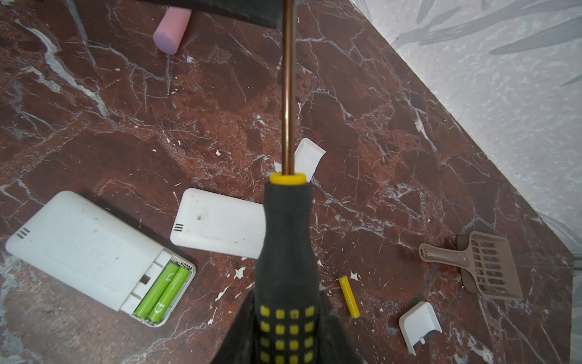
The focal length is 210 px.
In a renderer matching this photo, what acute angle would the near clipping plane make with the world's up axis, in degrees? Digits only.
63
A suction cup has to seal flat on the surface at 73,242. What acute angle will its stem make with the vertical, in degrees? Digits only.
1
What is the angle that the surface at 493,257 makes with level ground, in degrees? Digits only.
12
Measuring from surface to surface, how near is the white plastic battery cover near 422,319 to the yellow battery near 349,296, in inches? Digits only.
2.5
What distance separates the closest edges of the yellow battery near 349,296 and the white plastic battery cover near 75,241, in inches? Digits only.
6.3
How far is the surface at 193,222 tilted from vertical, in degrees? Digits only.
88
